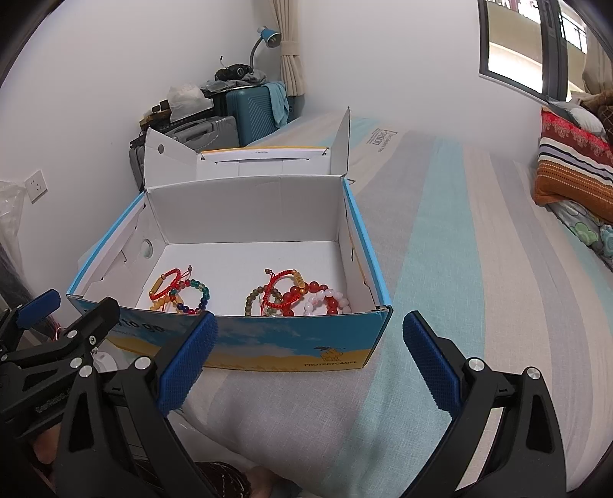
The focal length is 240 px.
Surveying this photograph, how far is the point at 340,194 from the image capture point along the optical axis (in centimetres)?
34.4

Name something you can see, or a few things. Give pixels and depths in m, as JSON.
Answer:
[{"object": "lid", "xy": [264, 159], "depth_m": 0.539}]

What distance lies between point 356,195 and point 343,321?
0.43m

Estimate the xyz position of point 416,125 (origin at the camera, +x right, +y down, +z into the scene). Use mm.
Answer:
(534, -640, 1020)

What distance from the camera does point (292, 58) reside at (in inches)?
37.54

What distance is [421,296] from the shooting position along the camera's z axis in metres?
0.31

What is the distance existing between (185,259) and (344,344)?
0.31 metres

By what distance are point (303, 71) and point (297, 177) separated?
46.31 inches

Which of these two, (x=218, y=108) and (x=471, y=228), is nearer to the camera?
(x=471, y=228)

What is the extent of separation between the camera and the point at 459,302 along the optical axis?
29.5cm

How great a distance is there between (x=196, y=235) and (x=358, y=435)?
38.8 cm

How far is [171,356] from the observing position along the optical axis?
6.8 cm

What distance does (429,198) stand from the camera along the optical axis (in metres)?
0.55

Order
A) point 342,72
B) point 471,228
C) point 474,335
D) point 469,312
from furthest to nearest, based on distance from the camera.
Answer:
point 342,72 → point 471,228 → point 469,312 → point 474,335

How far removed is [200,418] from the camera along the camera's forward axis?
19.3 centimetres

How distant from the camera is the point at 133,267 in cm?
29.0

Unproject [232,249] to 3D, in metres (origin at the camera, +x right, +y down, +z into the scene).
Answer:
(-0.136, 0.000, 0.386)

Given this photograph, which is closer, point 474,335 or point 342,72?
point 474,335
